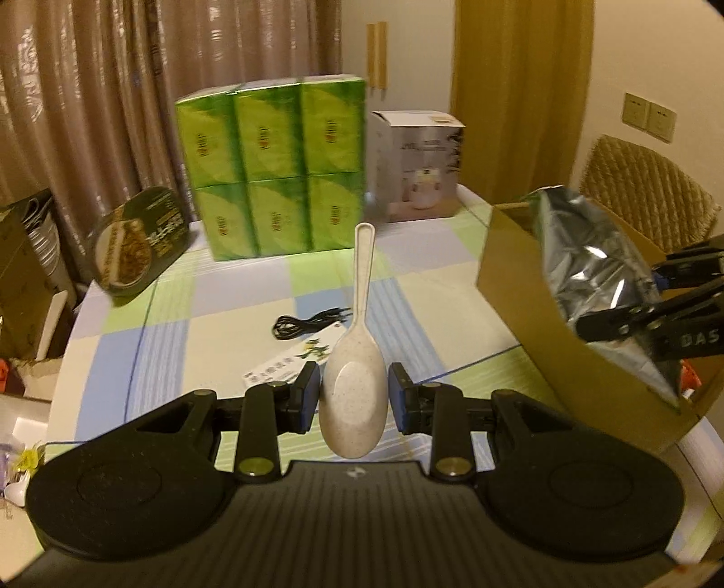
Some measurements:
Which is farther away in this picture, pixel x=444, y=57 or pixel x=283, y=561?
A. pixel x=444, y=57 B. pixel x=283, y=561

A

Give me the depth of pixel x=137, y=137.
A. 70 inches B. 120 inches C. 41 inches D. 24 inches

C

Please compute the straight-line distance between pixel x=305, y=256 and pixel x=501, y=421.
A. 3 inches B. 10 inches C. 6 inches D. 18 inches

D

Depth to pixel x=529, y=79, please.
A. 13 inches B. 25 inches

B

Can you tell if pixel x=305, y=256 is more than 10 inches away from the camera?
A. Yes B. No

A

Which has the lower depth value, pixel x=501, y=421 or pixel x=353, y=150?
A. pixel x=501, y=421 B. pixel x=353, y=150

A

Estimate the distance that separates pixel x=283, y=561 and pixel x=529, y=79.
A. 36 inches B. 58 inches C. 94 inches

A

